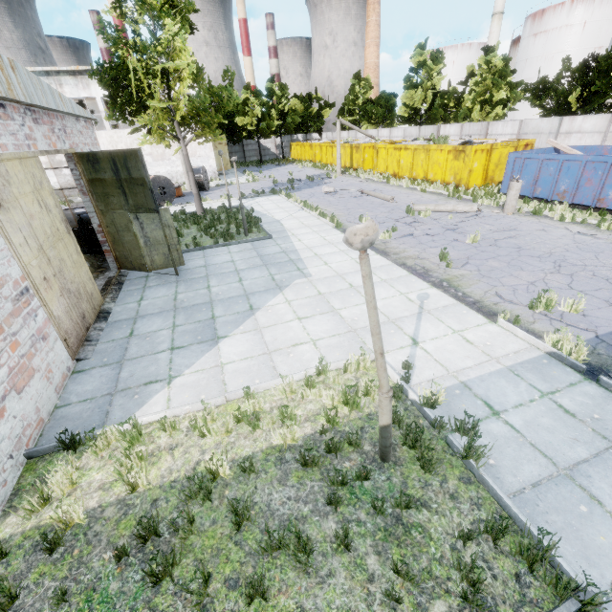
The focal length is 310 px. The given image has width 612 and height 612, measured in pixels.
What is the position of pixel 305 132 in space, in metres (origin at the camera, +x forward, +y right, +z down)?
(55.53, -0.09, -31.50)

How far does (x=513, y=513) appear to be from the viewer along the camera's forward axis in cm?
347

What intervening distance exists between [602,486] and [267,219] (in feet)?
52.2

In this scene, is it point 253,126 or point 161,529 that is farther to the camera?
point 253,126

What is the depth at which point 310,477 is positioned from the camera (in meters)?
4.12

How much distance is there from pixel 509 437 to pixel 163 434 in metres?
5.23

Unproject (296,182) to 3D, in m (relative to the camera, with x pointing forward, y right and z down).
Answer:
(28.42, -0.84, -11.50)

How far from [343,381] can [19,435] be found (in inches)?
203

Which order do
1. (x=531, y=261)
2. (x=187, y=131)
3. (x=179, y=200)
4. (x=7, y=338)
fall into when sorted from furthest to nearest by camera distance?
(x=179, y=200), (x=187, y=131), (x=531, y=261), (x=7, y=338)

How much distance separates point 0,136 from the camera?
584cm

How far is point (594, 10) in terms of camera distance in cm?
4144

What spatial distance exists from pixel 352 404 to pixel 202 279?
7.16m

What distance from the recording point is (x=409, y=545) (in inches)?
133

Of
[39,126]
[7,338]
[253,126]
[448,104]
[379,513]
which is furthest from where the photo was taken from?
[253,126]

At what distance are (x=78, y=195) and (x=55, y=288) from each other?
98.8 ft

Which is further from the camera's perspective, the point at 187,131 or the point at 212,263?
the point at 187,131

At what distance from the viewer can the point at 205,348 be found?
682 centimetres

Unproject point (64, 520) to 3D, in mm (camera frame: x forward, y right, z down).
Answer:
(3684, -2907, 2584)

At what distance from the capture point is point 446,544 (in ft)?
11.0

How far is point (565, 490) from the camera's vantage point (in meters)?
3.76

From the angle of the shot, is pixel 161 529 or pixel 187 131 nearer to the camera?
pixel 161 529

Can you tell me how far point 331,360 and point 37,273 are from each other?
19.8ft

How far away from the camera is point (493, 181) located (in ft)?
65.8
